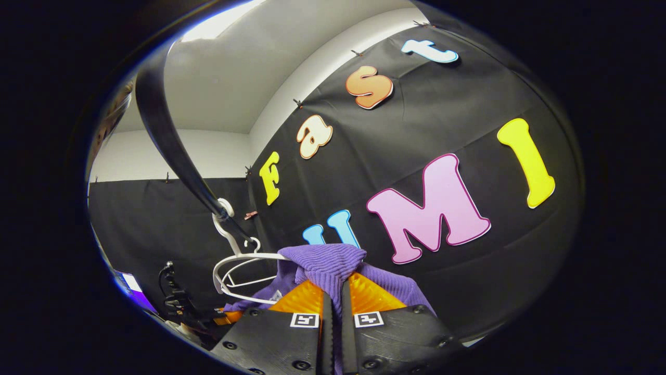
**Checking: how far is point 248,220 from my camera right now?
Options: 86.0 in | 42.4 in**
42.4 in

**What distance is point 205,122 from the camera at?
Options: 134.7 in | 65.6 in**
65.6 in

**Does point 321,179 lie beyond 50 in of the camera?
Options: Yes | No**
No

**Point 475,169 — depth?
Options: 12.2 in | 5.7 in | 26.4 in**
12.2 in

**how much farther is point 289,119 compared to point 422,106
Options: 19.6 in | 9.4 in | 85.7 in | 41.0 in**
19.6 in

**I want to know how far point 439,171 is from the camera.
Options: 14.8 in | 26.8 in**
14.8 in

